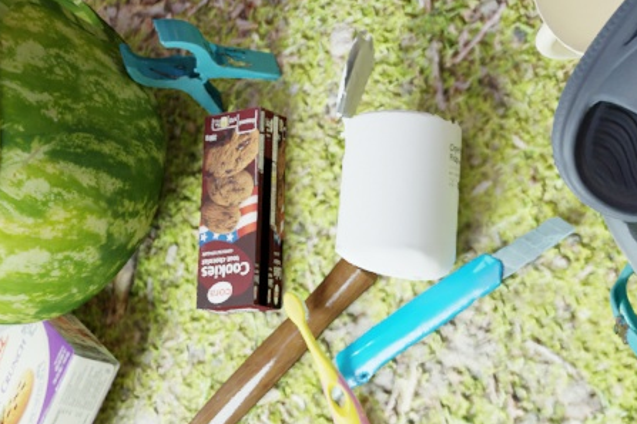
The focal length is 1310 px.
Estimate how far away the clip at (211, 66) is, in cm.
92.1
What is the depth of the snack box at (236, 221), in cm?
93.2
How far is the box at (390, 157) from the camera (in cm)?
84.4
